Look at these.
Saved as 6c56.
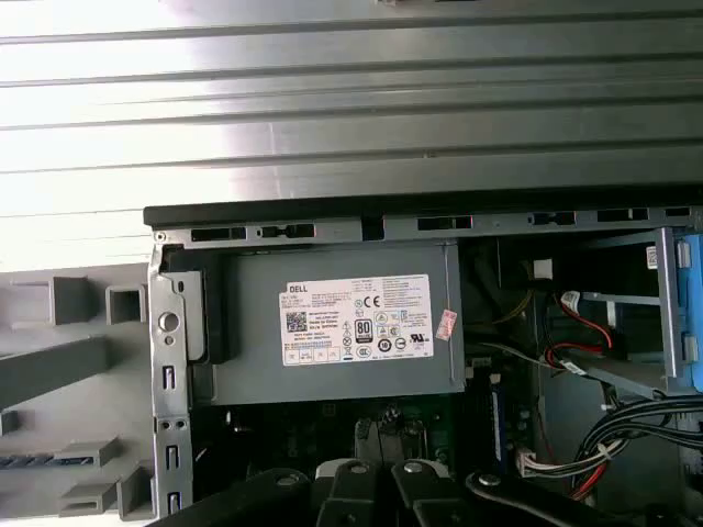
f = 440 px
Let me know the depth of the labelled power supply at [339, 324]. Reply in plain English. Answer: From the viewpoint of this photo, the labelled power supply at [339, 324] is 22.3 centimetres away.
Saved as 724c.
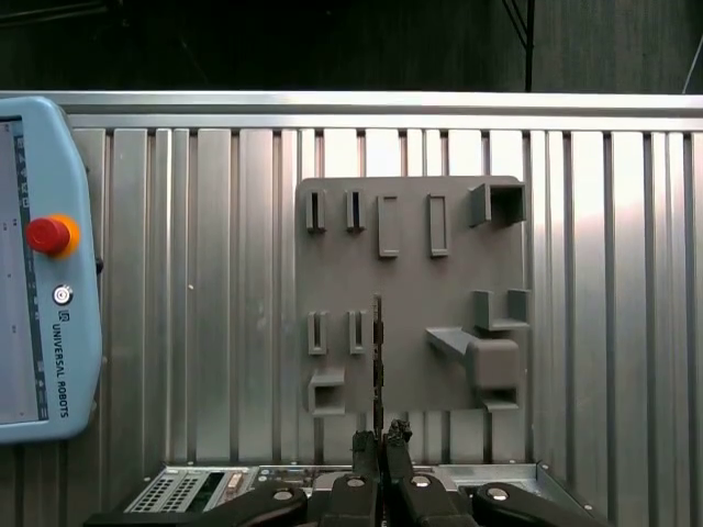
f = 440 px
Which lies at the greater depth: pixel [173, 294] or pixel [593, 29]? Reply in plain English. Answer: Comparing pixel [593, 29] and pixel [173, 294], the more distant object is pixel [593, 29].
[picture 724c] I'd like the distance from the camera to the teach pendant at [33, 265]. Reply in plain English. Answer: The camera is separated from the teach pendant at [33, 265] by 36.7 centimetres.
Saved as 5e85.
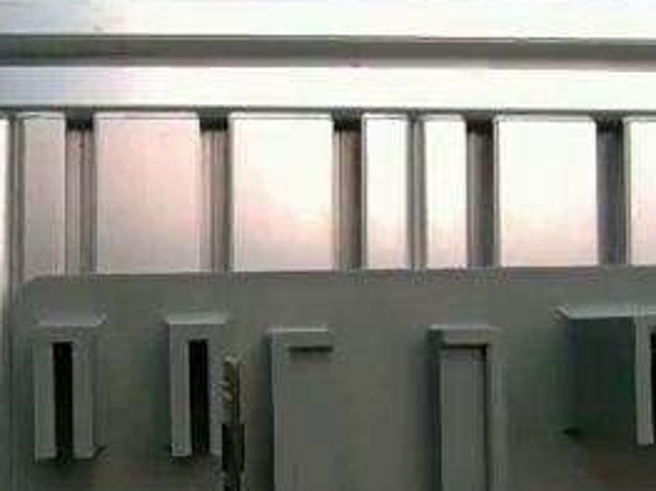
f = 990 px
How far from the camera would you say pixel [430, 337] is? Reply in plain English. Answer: Seen from the camera, pixel [430, 337] lies at a depth of 29.2 centimetres.
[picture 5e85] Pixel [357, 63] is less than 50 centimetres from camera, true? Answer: Yes.
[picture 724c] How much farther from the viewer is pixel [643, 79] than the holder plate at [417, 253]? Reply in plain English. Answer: The additional distance from the camera to pixel [643, 79], beyond the holder plate at [417, 253], is 86.0 centimetres.
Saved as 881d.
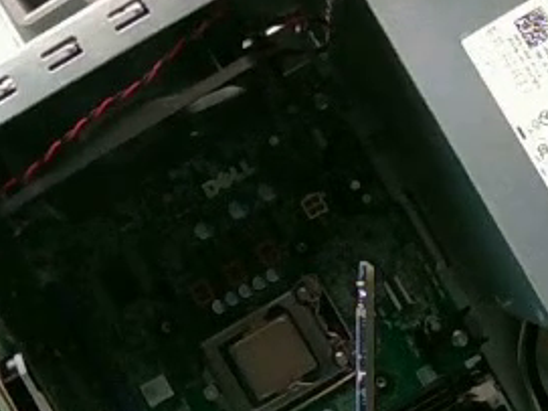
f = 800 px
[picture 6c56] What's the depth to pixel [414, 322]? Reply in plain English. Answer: Pixel [414, 322] has a depth from the camera of 22.4 centimetres.
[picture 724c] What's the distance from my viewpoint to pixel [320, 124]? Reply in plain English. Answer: Pixel [320, 124] has a depth from the camera of 41.1 centimetres.
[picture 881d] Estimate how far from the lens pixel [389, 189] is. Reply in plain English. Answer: The distance between the lens and pixel [389, 189] is 38.9 centimetres.
